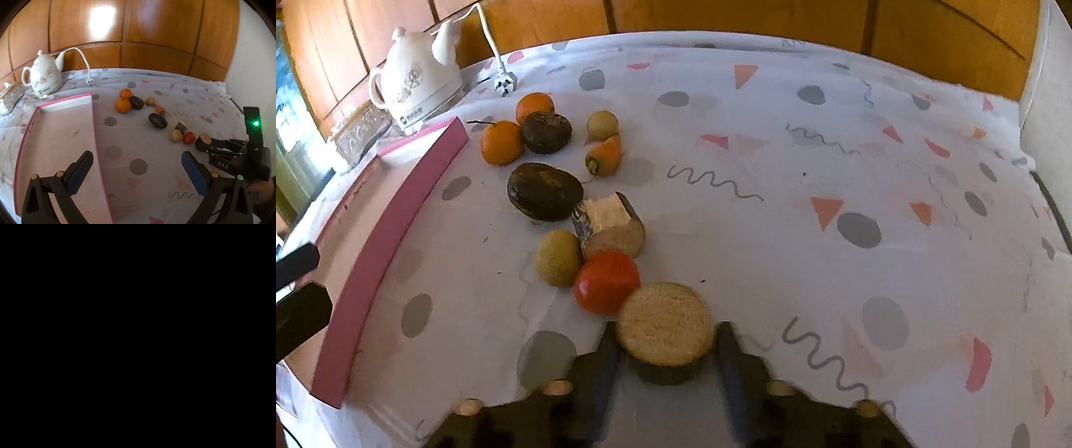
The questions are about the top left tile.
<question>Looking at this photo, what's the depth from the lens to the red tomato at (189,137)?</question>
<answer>20.9 cm</answer>
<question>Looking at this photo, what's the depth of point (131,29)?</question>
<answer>33.5 cm</answer>
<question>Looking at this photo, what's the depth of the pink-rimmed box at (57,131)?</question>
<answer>19.4 cm</answer>
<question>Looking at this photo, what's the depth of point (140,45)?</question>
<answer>40.1 cm</answer>
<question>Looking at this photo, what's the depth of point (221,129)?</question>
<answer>26.7 cm</answer>
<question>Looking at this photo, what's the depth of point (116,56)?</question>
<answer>42.1 cm</answer>
